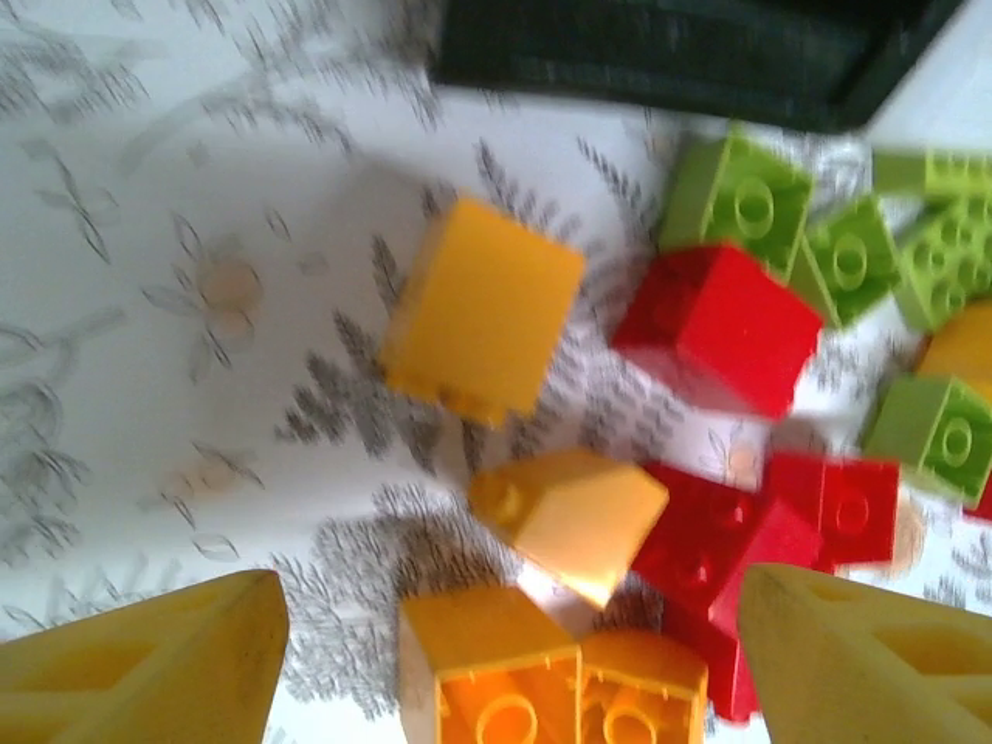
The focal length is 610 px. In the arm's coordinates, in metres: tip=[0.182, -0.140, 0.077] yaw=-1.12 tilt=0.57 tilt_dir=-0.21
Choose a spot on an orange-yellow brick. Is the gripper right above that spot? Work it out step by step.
Orange-yellow brick: pixel (489, 698)
Where the gripper would land: (416, 506)
Offset right in the image ≈ 0.006 m
Offset up in the image ≈ -0.032 m
Image right, in the arm's axes = (cos(yaw), sin(yaw)) = (cos(-1.12), sin(-1.12)) = (0.436, -0.900)
Image up, in the arm's axes = (-sin(yaw), cos(yaw)) = (0.900, 0.436)
Move = offset right * image right + offset up * image up = 0.006 * (0.436, -0.900) + (-0.032) * (0.900, 0.436) = (-0.026, -0.019) m
Target = tip + move = (0.182, -0.140) + (-0.026, -0.019) = (0.156, -0.159) m
Distance to move = sqrt((-0.026)^2 + (-0.019)^2) = 0.032 m
Lined up (within 0.02 m)? 0.032 >= 0.02, so no
